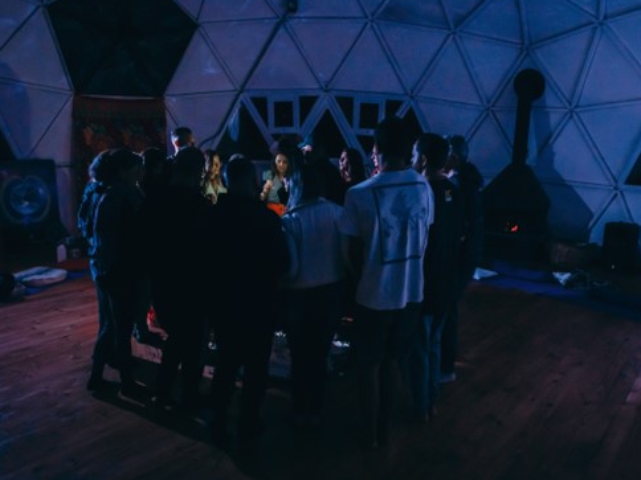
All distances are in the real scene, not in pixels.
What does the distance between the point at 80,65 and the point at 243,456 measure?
8708 millimetres

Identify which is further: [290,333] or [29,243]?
[29,243]

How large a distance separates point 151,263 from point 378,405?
1.80 m

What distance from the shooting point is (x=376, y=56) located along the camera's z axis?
10.1 metres

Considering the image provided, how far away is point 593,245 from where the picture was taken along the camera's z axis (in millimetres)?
8750

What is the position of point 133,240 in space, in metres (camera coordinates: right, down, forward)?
(-1.31, 0.00, 3.62)

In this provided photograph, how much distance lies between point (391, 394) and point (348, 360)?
3.78 feet

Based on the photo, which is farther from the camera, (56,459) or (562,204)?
(562,204)

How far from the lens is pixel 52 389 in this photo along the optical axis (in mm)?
4132

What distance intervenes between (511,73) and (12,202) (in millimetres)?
9476

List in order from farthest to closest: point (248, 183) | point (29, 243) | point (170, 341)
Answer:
point (29, 243), point (170, 341), point (248, 183)

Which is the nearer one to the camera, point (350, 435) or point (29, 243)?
point (350, 435)

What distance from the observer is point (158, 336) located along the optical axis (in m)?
4.76

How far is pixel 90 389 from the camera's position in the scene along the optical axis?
4.12 meters

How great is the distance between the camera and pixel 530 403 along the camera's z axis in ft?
13.1

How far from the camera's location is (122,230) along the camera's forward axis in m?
3.65

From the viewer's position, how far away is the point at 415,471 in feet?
10.3

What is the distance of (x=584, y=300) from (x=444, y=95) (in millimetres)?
5177

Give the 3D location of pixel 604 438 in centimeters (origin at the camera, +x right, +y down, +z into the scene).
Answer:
(200, 140, 353)

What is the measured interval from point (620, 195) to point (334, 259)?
25.2 feet

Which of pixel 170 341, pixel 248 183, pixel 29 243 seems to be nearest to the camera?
pixel 248 183

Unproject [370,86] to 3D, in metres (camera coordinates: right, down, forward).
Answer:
(0.99, -3.05, 10.22)

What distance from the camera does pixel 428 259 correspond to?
344cm
